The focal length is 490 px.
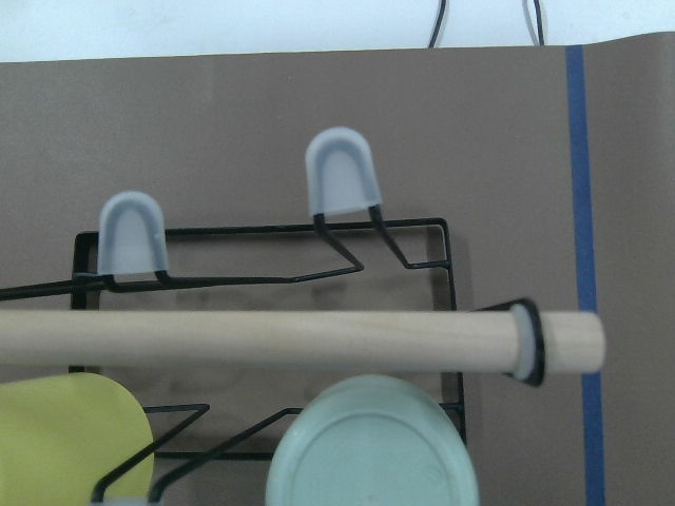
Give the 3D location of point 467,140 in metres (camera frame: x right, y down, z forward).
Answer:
(0.080, -0.070, 0.301)

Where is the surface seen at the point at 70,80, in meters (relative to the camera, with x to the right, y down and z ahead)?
(-0.185, -0.121, 0.338)

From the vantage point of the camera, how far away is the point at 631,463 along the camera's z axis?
0.865 feet

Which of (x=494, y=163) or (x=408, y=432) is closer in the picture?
(x=408, y=432)

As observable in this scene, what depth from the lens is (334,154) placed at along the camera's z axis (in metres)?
0.145

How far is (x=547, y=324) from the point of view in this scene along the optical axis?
11.3 centimetres

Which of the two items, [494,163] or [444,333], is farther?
[494,163]

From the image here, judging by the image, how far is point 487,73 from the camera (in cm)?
30.6

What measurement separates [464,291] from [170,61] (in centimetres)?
24.7

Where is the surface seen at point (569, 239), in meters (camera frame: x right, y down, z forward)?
(0.135, -0.009, 0.285)

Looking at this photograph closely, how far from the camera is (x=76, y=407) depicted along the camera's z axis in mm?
185

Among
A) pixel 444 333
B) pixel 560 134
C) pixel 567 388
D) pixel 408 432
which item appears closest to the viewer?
pixel 444 333

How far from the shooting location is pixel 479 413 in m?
0.273

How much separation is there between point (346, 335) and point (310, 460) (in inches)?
1.68

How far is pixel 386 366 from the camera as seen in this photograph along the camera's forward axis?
11.8 centimetres

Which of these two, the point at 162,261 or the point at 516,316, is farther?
the point at 162,261

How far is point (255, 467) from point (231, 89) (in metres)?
0.237

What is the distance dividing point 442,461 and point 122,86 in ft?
1.036

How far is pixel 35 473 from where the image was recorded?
153 millimetres

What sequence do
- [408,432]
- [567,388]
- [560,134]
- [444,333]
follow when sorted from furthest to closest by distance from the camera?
[560,134], [567,388], [408,432], [444,333]

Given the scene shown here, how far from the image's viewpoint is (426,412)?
0.454ft

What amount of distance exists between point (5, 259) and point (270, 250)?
0.179 metres

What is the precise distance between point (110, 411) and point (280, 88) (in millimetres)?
218
